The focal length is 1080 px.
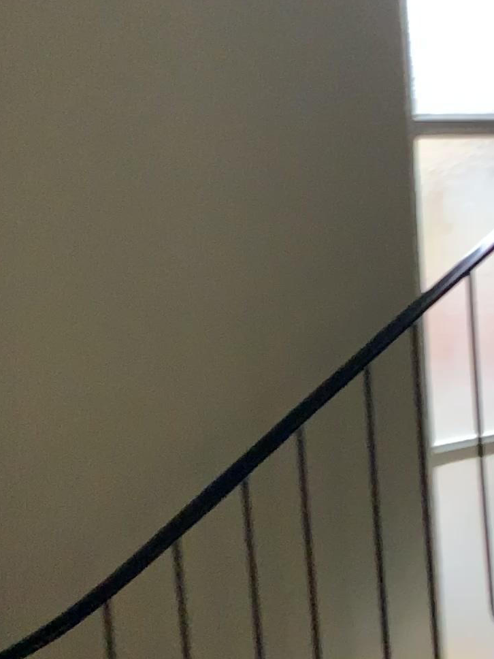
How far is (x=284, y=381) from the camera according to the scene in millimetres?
2344

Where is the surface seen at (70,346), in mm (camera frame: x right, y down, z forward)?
(-341, 33, 2087)

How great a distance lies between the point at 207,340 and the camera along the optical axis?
2.24 metres

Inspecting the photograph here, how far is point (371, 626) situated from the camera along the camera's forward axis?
245cm

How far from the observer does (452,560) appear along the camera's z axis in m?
3.02

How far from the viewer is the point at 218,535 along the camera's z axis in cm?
225

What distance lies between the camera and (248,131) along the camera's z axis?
2287 millimetres

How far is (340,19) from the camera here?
7.88ft

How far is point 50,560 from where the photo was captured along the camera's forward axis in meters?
2.07

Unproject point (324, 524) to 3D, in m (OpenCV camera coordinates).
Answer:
(0.17, 0.44, 2.39)

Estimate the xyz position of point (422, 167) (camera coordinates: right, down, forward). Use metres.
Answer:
(0.46, -0.43, 2.87)

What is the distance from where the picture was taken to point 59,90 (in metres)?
2.07

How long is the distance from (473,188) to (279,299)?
87cm
